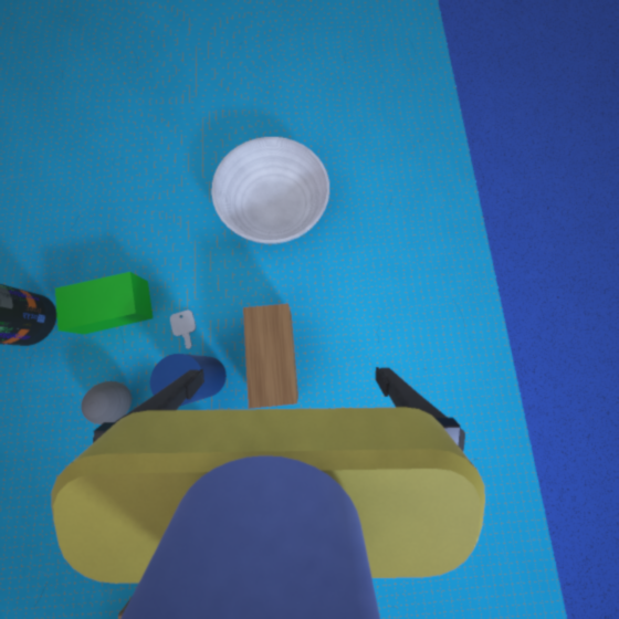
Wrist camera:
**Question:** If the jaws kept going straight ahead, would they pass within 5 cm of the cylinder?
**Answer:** no

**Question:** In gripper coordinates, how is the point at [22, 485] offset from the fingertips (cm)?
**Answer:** left: 28.8, down: 17.0 and forward: 10.9

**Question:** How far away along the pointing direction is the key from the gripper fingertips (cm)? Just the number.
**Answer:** 16.9

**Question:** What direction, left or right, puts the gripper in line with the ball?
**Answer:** left

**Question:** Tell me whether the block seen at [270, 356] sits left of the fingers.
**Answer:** yes

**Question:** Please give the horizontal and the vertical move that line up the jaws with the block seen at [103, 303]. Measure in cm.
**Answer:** left: 20.5 and up: 1.8

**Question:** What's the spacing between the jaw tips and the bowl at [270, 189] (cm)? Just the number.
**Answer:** 28.0

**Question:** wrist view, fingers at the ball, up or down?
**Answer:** down

